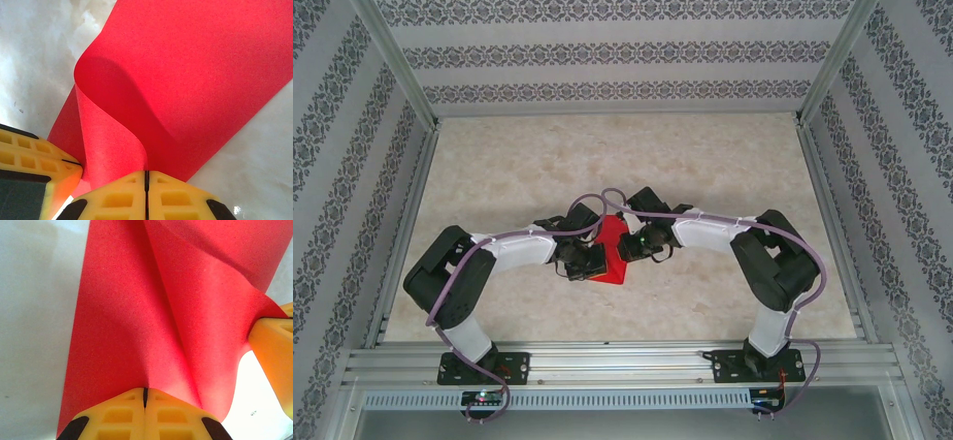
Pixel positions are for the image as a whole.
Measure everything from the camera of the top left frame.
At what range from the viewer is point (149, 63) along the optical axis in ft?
0.32

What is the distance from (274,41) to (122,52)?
0.07 m

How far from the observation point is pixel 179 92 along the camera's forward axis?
0.307 ft

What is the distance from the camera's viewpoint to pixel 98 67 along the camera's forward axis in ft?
0.36

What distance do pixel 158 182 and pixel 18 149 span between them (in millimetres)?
81

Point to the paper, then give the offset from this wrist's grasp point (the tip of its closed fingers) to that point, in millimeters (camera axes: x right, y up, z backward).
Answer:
[196,68], offset (24, 56, 5)

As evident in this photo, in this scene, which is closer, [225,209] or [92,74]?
[225,209]

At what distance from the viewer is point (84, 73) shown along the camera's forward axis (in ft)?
0.38

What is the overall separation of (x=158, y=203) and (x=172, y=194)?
0.036 feet

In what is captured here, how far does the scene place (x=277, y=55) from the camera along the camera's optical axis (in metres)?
0.07

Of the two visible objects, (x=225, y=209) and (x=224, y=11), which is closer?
(x=225, y=209)

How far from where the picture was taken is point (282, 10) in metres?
0.07

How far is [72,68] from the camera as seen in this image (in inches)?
4.88

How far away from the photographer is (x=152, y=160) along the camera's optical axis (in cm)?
10.4

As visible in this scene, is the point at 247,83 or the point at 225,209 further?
the point at 247,83

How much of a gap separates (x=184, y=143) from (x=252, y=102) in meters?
0.04

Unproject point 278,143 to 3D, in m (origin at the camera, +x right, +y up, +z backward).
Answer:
(0.058, -0.014, -0.079)

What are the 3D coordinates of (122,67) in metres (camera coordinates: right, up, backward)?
(-0.014, 0.026, -0.105)
